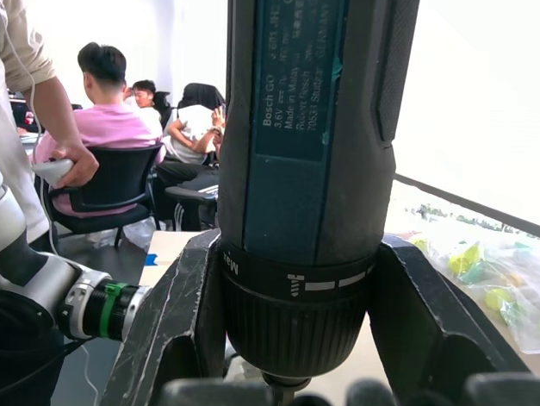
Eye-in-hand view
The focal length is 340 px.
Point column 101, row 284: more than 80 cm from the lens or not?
no
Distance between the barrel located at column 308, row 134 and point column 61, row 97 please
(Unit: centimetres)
Best guess: 89.8 cm.
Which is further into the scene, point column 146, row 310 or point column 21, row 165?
I'd go with point column 21, row 165.
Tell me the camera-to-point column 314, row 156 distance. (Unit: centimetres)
Somewhere near 6.2 cm.
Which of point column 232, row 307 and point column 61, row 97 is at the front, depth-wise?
I'd say point column 232, row 307.
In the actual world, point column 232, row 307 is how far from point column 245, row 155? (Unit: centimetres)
Just about 3.7 cm.
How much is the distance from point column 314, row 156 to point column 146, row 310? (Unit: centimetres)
4.1 cm
